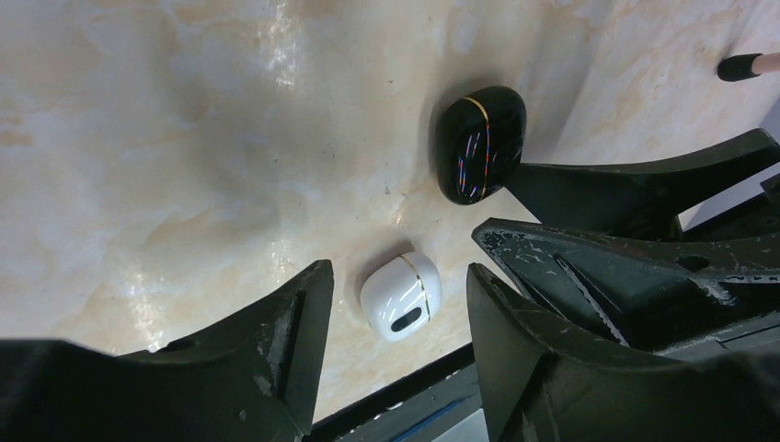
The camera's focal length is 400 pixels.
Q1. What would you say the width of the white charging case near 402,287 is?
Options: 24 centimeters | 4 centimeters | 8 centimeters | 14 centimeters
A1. 4 centimeters

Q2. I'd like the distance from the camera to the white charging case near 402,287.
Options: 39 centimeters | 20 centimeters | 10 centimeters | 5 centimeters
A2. 20 centimeters

